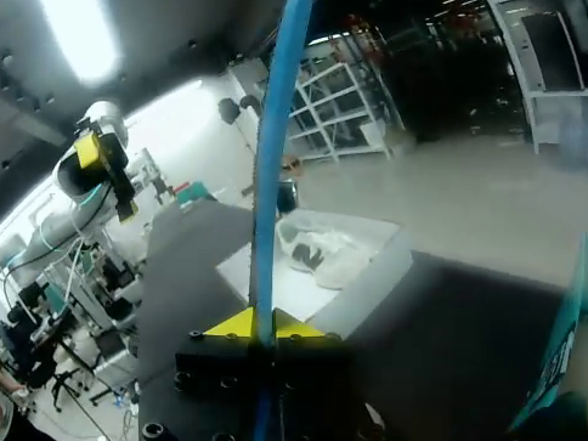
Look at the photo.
[request] As seen in the photo, which lies farther from the camera: the insole seen at <276, 128> or point <237, 164>?
[reply] point <237, 164>
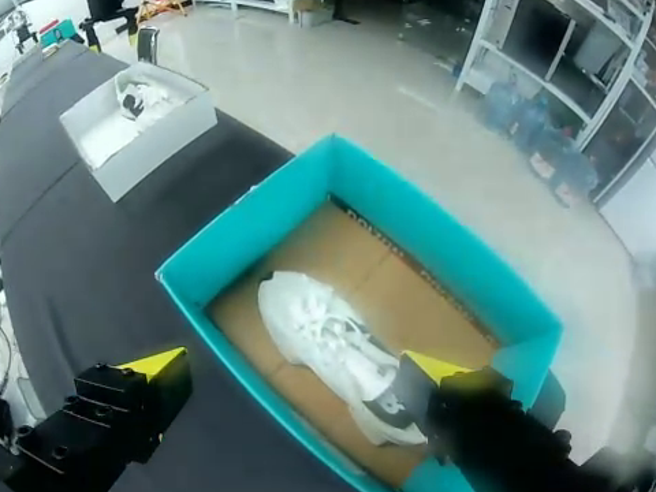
[request] As seen in the photo, which lies farther from the camera: the shoebox seen at <224, 239> or point <291, 36>?
[reply] point <291, 36>
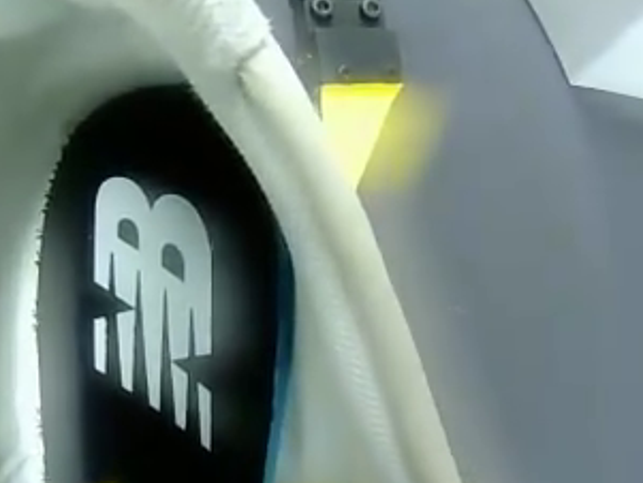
[request] As seen in the photo, which lies farther from the camera: point <413, 37> or point <434, 353>?
[reply] point <413, 37>
